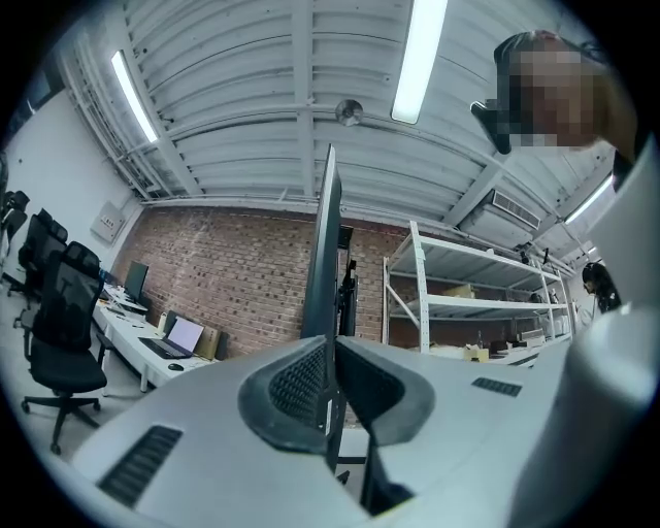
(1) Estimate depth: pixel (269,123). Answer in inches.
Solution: About 47.4 in from the camera.
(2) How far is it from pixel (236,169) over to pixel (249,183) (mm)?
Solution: The distance is about 257 mm.
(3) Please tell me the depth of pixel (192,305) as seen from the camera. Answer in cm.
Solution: That's 129.5 cm.
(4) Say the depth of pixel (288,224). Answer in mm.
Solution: I'd estimate 1769 mm.
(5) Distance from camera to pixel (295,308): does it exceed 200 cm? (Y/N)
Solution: N.
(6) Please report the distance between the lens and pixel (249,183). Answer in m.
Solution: 1.935 m.
